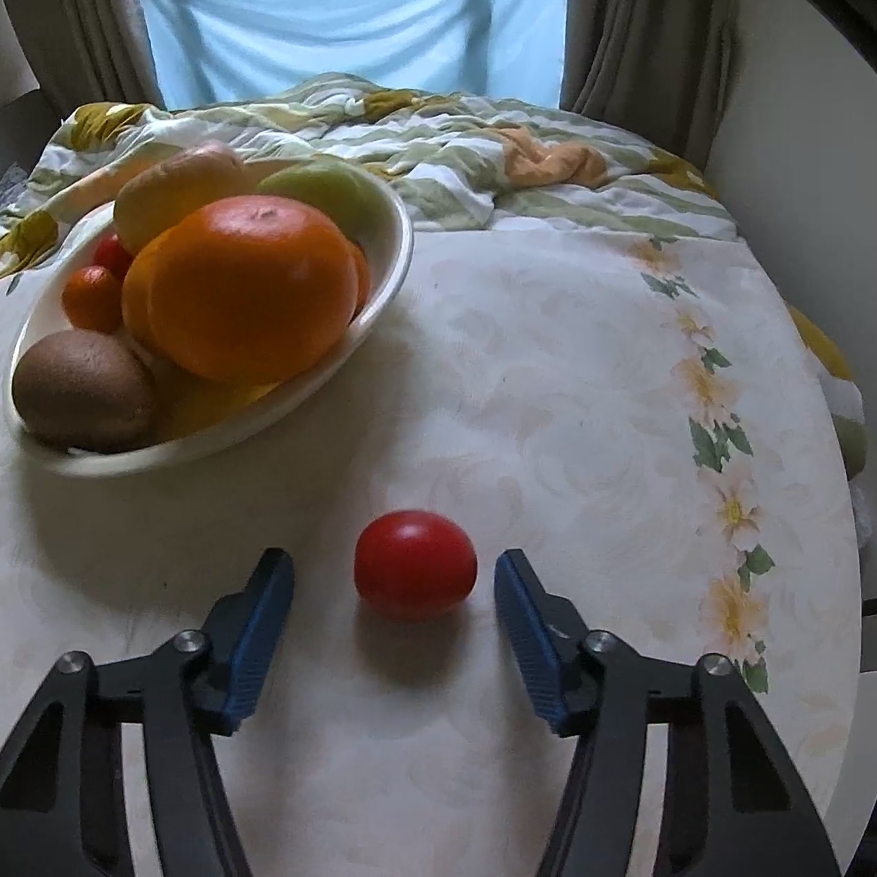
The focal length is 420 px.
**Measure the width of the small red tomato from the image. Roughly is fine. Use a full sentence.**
A grasp on the small red tomato requires a jaw opening of about 32 millimetres.

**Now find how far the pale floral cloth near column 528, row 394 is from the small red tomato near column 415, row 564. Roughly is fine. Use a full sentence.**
Measured in 3D, the distance from the small red tomato to the pale floral cloth is 83 millimetres.

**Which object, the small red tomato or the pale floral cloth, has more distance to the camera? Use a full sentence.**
Of the small red tomato and the pale floral cloth, the more remote from the camera is the pale floral cloth.

